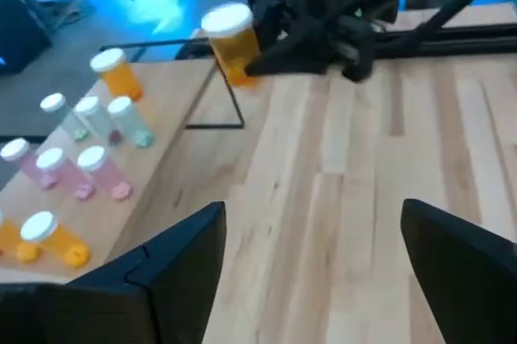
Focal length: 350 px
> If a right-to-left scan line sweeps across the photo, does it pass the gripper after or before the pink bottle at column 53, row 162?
before
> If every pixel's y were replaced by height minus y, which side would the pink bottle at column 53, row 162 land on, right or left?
left
